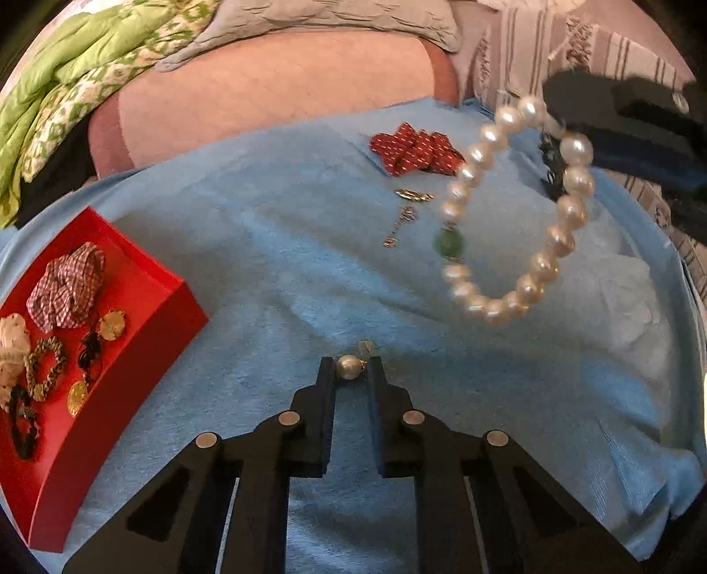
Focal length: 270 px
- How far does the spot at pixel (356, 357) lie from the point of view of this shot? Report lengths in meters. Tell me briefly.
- Roughly 0.133 m.
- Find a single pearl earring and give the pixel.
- (348, 367)
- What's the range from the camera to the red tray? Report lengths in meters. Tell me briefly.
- 0.103 m, roughly.
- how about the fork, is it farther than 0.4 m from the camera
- This photo doesn't show any fork.
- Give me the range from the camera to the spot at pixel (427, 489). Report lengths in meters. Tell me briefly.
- Looks like 0.051 m.
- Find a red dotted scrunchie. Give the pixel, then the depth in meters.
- (416, 150), 0.229 m
